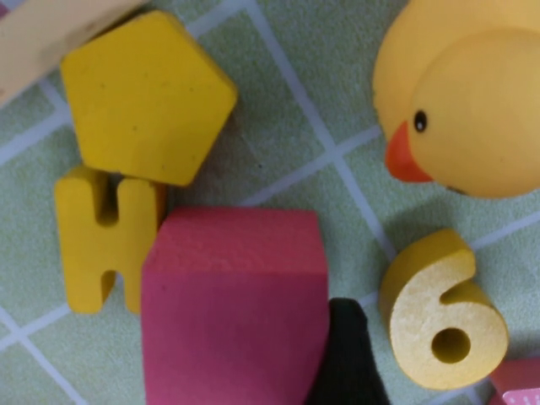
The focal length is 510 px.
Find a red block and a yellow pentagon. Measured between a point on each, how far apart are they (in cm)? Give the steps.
Red block: pixel (237, 305), depth ≈ 9.1 cm
Yellow pentagon: pixel (144, 94), depth ≈ 10.1 cm
Difference in the image plane ≈ 4.4 cm
Depth difference = 10.1 − 9.1 = 1.0 cm
Distance = √(difference in the image plane² + depth difference²) = √(4.4² + 1.0²) = 4.5 cm
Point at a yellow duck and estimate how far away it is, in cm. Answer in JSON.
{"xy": [464, 94], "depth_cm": 7.8}
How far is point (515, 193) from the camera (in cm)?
8.3
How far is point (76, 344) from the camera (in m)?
0.135
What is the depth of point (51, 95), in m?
0.114
